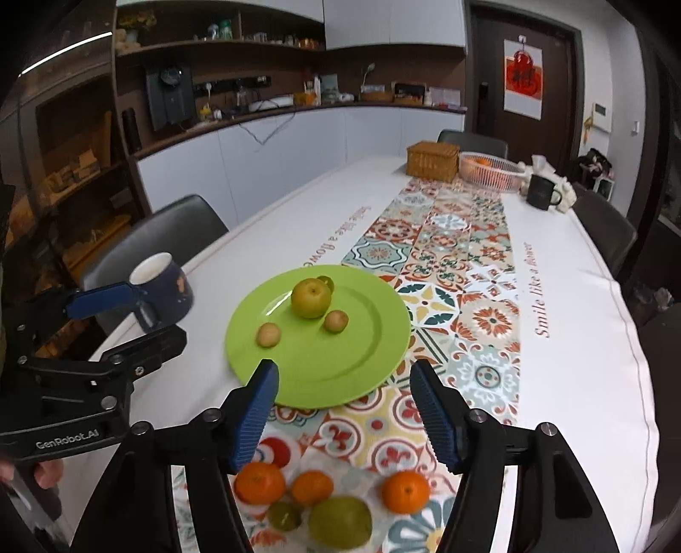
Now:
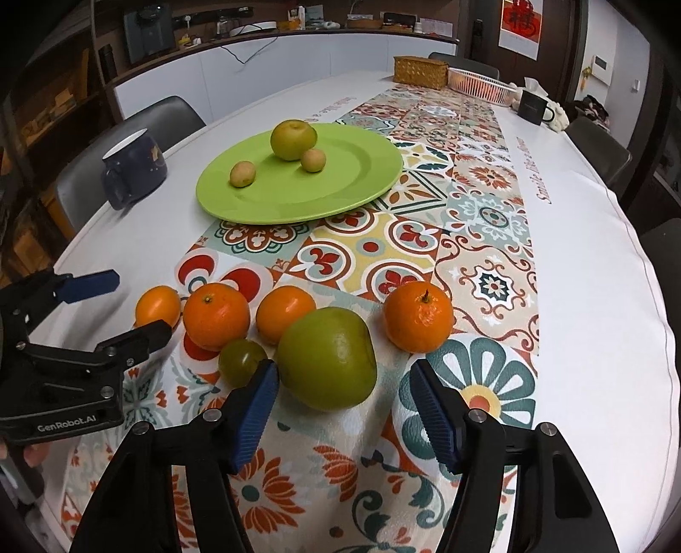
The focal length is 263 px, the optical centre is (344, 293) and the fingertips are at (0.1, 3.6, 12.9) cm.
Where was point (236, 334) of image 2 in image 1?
[277, 497]
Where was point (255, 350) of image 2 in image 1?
[292, 510]
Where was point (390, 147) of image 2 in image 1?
[401, 301]
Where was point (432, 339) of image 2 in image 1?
[414, 507]
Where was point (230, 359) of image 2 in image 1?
[275, 515]
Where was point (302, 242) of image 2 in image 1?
[323, 418]
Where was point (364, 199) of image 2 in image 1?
[374, 386]
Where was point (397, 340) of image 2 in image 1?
[388, 508]
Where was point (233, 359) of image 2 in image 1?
[277, 515]
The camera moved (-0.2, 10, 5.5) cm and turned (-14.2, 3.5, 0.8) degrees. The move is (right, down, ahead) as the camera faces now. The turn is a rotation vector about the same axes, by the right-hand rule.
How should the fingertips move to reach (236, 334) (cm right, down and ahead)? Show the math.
Same point in image 1: (277, 497)
Lens distortion: too large to triangulate
Depth ~ 13.7 cm
Right of the camera ~ -6.1 cm
Down from the camera ~ 2.3 cm
From the fingertips = (right, down, depth) - fingertips = (-6.1, 2.3, 13.7) - (0.1, 3.6, 12.9) = (-6.2, -1.3, 0.8) cm
Between the fingers? no
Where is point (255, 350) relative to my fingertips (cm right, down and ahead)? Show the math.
Same point in image 1: (292, 510)
Lens distortion: too large to triangulate
Depth ~ 12.8 cm
Right of the camera ~ -4.6 cm
Down from the camera ~ 3.0 cm
From the fingertips = (right, down, depth) - fingertips = (-4.6, 3.0, 12.8) - (0.1, 3.6, 12.9) = (-4.7, -0.6, -0.1) cm
Between the fingers? maybe
